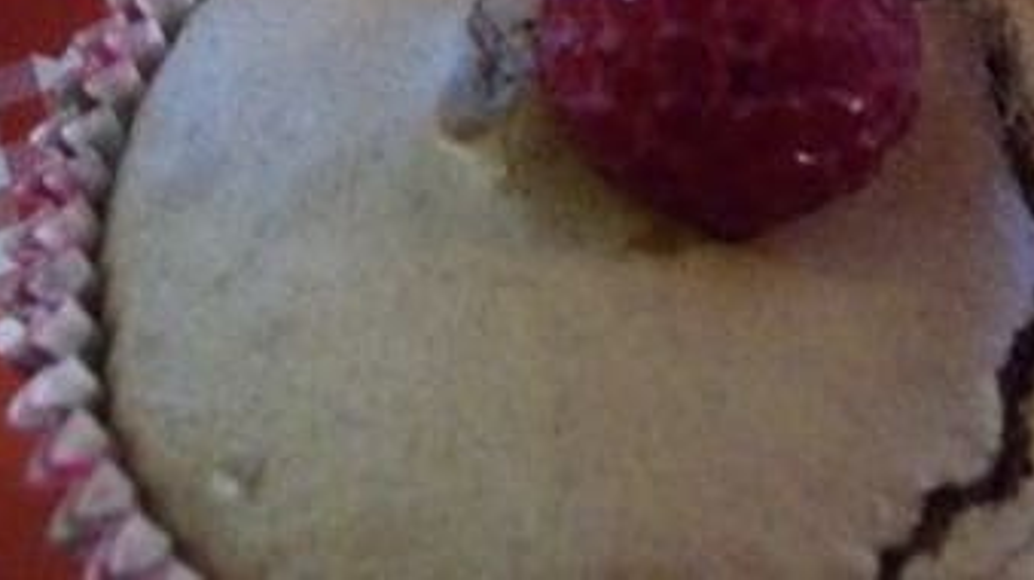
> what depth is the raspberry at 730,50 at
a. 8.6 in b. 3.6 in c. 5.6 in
a.
